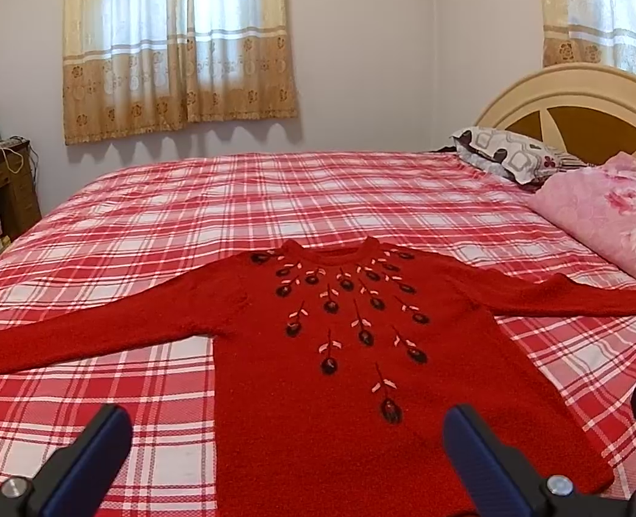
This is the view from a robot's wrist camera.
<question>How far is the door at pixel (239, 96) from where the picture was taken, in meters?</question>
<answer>not found</answer>
